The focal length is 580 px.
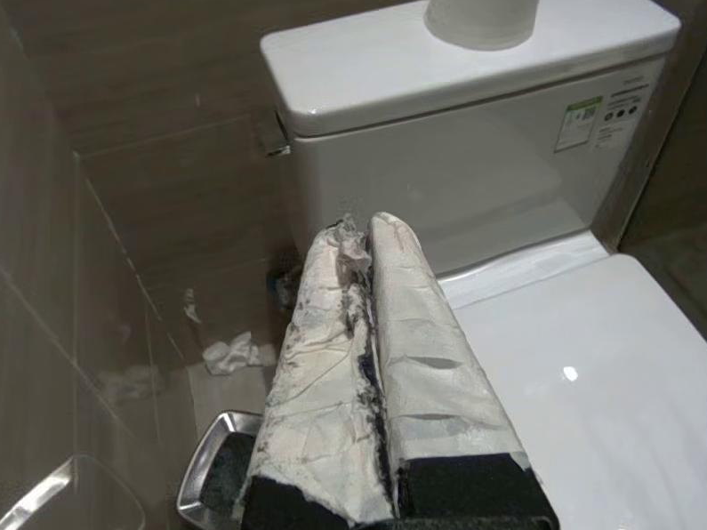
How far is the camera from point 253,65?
0.771 metres

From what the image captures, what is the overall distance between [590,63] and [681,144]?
26.56 inches

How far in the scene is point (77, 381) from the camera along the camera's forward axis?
55.1 cm

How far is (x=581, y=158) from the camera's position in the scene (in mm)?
715

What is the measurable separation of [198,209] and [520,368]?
1.768ft

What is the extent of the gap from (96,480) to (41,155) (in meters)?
0.357

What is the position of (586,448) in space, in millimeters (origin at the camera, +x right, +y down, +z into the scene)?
(244, 194, 624)

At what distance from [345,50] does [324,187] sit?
0.142 meters

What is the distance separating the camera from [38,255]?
0.537 m

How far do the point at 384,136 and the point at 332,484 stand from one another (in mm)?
526

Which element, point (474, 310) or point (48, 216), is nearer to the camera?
point (48, 216)

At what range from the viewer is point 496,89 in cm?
58.2

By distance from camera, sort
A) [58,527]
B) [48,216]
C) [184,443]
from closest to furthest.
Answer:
[58,527]
[48,216]
[184,443]

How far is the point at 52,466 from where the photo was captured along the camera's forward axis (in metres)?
0.446

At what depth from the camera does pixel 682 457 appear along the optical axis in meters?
0.615

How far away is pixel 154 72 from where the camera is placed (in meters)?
0.725

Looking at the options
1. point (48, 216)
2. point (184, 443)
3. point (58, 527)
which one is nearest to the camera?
point (58, 527)

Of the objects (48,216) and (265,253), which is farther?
(265,253)

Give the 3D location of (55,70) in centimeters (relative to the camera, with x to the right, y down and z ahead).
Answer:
(-36.5, -23.8, 67.7)

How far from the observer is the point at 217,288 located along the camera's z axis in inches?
42.06

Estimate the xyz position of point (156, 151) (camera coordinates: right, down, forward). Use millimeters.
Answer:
(-282, -162, 806)

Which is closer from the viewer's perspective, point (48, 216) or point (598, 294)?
point (48, 216)

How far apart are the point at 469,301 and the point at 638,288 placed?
0.687ft
